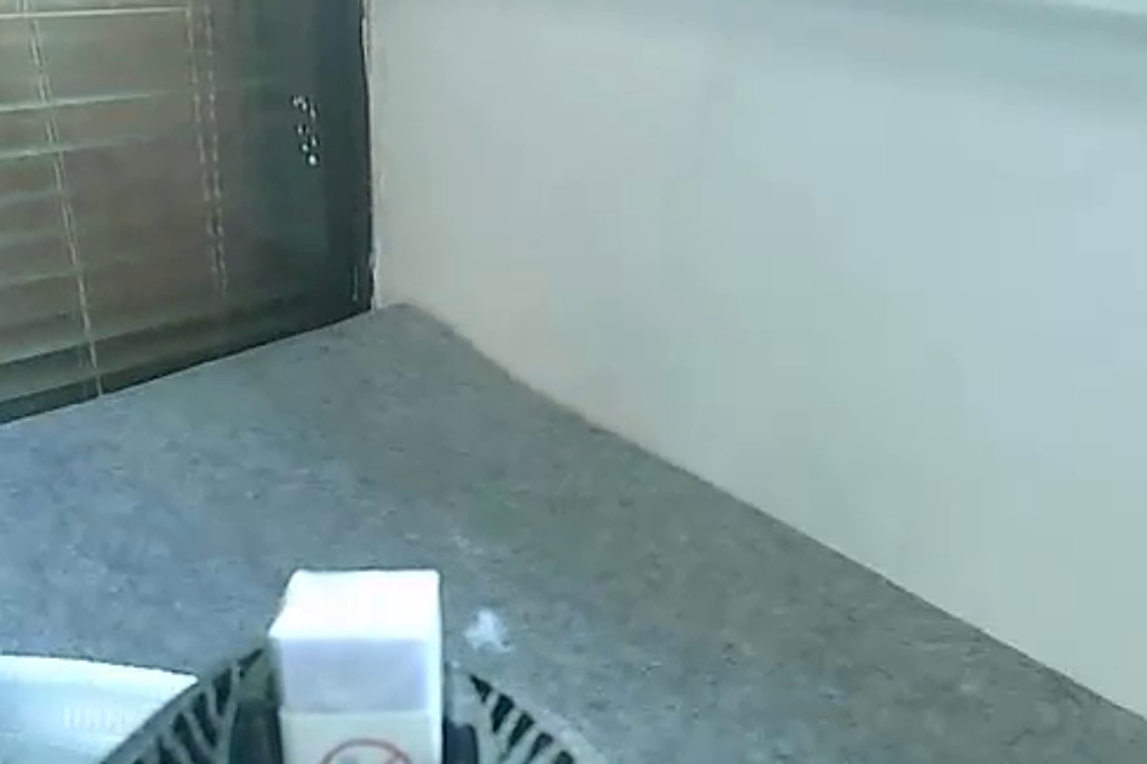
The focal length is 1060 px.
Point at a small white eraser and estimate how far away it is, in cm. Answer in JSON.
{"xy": [358, 638], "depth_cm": 11.1}
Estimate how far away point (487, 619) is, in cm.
44.6
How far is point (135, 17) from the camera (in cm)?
56.4
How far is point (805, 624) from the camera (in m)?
0.45
